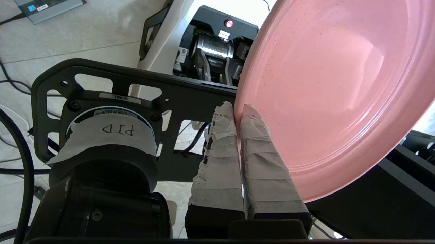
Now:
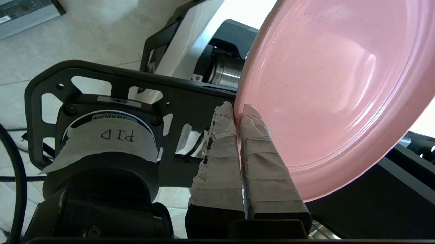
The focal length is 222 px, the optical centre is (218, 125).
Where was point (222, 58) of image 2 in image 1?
[202, 36]
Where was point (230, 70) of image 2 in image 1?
[208, 45]
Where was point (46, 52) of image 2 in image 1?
[71, 33]
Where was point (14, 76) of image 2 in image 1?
[46, 51]
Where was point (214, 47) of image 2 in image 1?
[195, 27]
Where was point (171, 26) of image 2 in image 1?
[162, 10]
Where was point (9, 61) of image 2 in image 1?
[44, 40]
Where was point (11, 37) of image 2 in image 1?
[46, 21]
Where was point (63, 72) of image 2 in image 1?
moved
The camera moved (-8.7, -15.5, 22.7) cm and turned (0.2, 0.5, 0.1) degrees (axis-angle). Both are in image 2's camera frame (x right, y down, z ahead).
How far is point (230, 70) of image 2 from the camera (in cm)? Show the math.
Same point in image 1: (208, 45)
Lens distortion: small
Corrected for the turn = (208, 45) rotated by (-0.2, -0.5, -0.1) degrees = (206, 46)
Disparity in x = 206 − 230 = -24 px
Pixels from centre = 206 − 218 = -12 px
Depth = (focal length × move right − pixels from centre × move ahead) ÷ disparity = (222 × (-8.7) − (-12) × 22.7) ÷ (-24) = (-1931.4 − (-272.4)) ÷ (-24) = -1659 ÷ (-24) = 69.1 cm
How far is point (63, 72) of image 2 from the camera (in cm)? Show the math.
Same point in image 1: it moved, so can't triangulate
Estimated depth ≈ 19.7 cm
